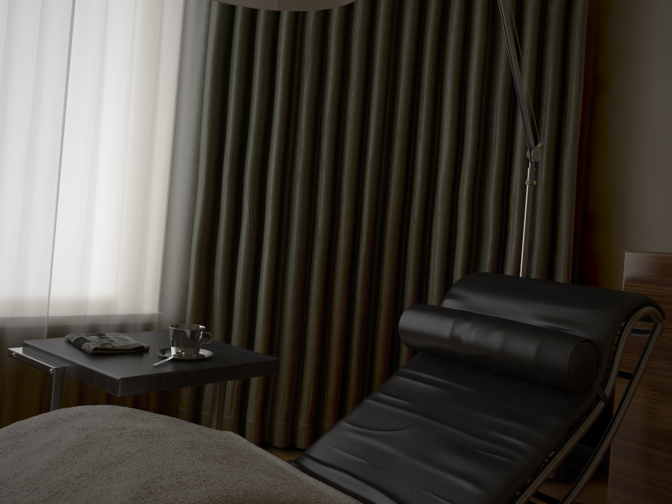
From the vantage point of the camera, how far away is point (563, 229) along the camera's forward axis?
8.89 ft

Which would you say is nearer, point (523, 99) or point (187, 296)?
point (523, 99)

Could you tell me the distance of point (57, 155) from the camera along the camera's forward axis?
8.59ft

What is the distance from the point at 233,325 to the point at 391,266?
0.67 metres

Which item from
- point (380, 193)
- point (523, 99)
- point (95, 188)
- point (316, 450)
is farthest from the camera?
point (380, 193)

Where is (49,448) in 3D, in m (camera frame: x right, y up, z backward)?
(-0.49, -0.34, -1.27)

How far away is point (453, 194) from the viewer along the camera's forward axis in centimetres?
287

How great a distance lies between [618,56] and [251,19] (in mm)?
1489

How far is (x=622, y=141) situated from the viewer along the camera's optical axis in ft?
9.13

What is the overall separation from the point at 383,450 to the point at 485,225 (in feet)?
4.22

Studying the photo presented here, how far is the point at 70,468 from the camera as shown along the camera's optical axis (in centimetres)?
119

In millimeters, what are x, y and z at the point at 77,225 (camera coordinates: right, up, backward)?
(-969, 101, -2722)

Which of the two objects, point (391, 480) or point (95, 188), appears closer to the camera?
point (391, 480)

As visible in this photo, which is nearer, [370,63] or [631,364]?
[631,364]

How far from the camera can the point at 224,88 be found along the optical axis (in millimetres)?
2910

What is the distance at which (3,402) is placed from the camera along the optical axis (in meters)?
2.60

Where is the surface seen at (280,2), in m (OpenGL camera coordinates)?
(-0.13, 0.59, -1.68)

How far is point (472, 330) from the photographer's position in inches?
71.3

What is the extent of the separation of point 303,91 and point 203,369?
1.34 meters

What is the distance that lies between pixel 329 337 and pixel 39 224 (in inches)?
45.6

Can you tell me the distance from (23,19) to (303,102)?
3.42 feet

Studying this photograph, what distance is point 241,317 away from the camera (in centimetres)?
286

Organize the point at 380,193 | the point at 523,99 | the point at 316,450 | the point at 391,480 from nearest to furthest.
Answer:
the point at 391,480 → the point at 316,450 → the point at 523,99 → the point at 380,193
